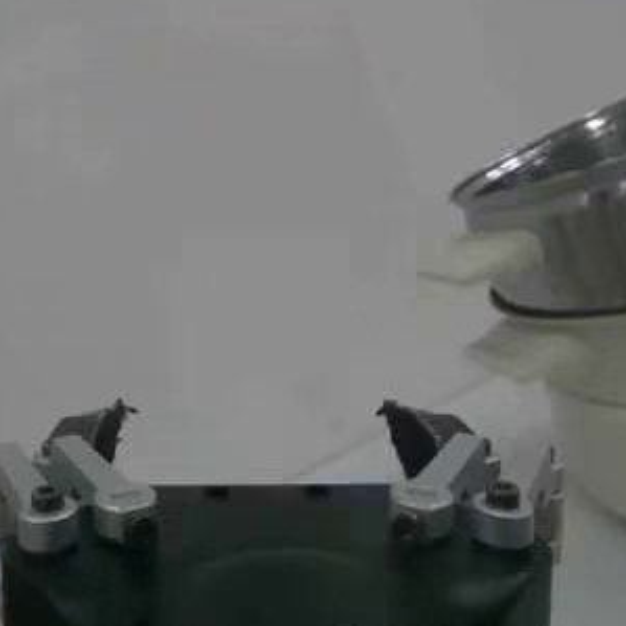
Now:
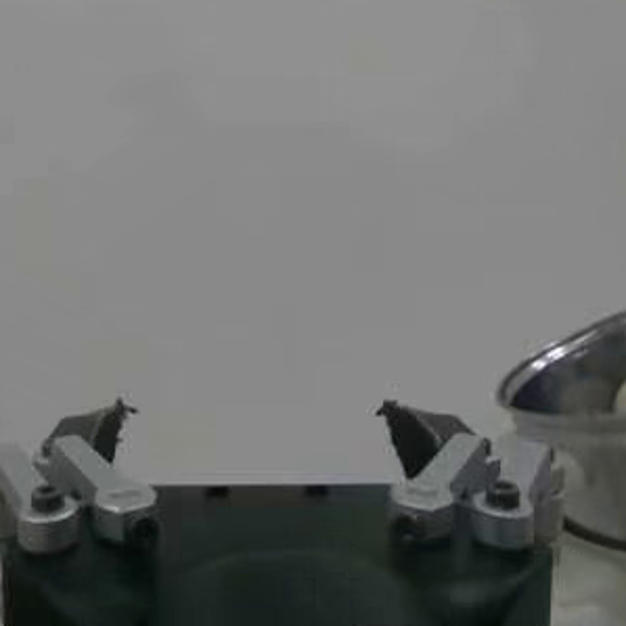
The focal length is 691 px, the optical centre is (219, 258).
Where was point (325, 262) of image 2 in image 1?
[268, 99]
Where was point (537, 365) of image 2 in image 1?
[493, 174]
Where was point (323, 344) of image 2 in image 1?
[270, 188]
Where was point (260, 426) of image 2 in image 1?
[209, 277]
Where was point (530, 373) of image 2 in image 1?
[486, 182]
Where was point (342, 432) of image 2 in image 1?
[293, 279]
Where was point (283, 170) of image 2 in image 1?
out of view
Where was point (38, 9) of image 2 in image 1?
out of view
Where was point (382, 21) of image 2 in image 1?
out of view
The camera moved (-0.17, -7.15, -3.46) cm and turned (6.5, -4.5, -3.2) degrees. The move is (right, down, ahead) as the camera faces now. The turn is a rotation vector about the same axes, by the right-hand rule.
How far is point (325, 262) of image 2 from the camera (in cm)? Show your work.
In image 1: (268, 99)
Lens distortion: small
Without the rotation = (268, 99) rotated by (-6.5, 4.5, 3.2) degrees = (328, 183)
Disparity in y = 183 - 262 = -79 px
Pixels from centre = 183 - 258 = -75 px
Depth = (focal length * move down - pixels from centre * move ahead) / disparity = (691 * (-7.15) - (-75) * (-3.46)) / (-79) = (-4940.65 - 259.5) / (-79) = -5200.15 / (-79) = 65.8 cm
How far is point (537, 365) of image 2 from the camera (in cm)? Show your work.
In image 1: (493, 174)
Lens distortion: small
Without the rotation = (493, 174) rotated by (-6.5, 4.5, 3.2) degrees = (558, 269)
Disparity in y = 269 - 365 = -96 px
Pixels from centre = 269 - 258 = 11 px
Depth = (focal length * move down - pixels from centre * move ahead) / disparity = (691 * (-7.15) - 11 * (-3.46)) / (-96) = (-4940.65 - (-38.06)) / (-96) = -4902.59 / (-96) = 51.1 cm
